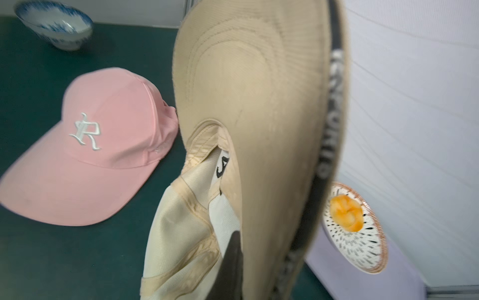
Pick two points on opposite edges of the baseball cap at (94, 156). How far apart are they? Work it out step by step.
Physical size: about 18.3 cm
Opposite edges: (53, 126), (138, 189)
Size in pixels = sqrt((138 - 53)^2 + (189 - 126)^2) = 106 px
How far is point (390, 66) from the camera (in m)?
0.392
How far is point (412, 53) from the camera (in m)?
0.363
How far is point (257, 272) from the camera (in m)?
0.062
